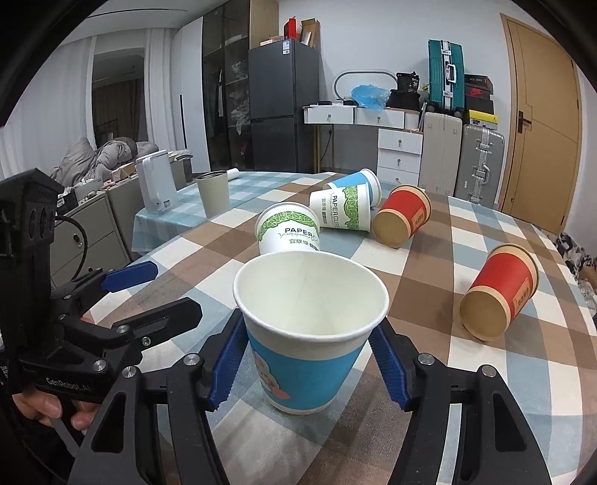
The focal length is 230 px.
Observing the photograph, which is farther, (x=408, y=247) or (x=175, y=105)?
(x=175, y=105)

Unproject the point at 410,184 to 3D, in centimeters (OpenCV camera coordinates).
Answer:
(80.0, -58.5, 161.7)

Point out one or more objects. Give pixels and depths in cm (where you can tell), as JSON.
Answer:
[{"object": "checked tablecloth", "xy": [429, 269], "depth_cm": 25.4}, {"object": "blue-and-white paper cup", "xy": [310, 336]}]

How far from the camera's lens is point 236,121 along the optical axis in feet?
6.870

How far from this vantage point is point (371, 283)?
0.117 meters

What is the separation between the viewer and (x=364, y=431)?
4.47 inches

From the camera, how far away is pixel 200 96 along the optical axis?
6.699 ft

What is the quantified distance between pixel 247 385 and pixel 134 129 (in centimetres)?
446.1

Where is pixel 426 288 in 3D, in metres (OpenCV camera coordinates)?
(0.129, 0.033, 0.225)

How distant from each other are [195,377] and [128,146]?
1.948 meters

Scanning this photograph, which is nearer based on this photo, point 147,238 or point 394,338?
point 394,338

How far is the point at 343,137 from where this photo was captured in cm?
203.1

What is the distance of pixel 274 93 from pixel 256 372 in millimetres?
2178

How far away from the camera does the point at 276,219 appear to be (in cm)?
22.8

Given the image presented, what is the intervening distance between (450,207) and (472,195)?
4.420ft

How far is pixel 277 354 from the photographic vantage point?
8.6 cm

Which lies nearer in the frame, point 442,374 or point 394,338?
point 442,374

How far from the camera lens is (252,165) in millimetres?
2283
